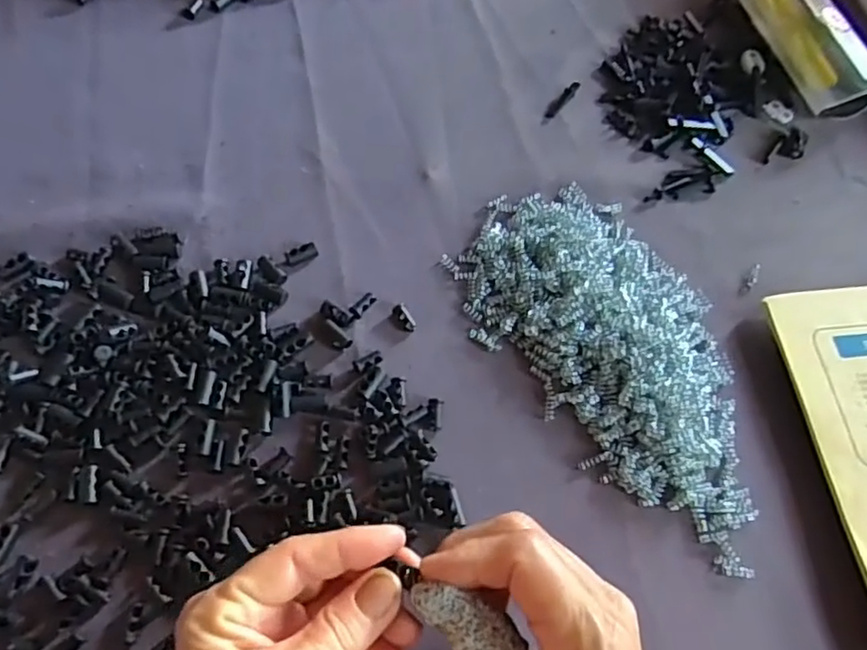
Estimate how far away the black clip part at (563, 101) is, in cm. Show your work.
Opposite edges: (579, 82), (544, 118)
Actual span ≈ 3.4 cm
Span in the image = √((579 - 544)² + (118 - 82)²) = 50 px
Focal length ≈ 630 px
Depth = focal length · actual span / span in the image = 630 · 3.4 / 50 = 42.8 cm
